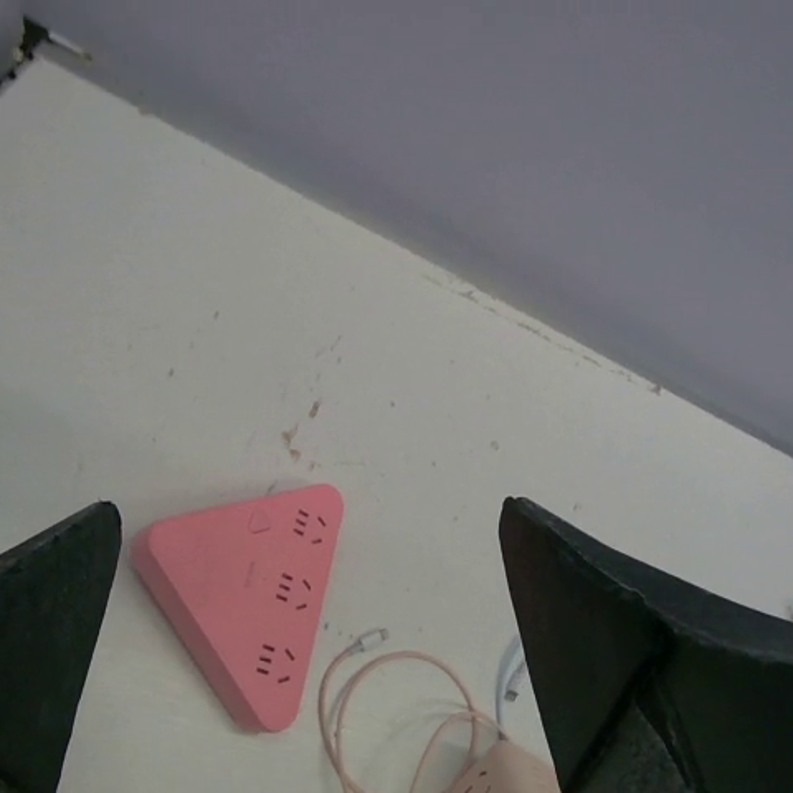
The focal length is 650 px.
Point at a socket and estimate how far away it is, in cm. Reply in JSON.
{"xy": [235, 574], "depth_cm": 36.2}
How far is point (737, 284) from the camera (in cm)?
59.7
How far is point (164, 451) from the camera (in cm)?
41.7
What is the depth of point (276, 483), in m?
0.441
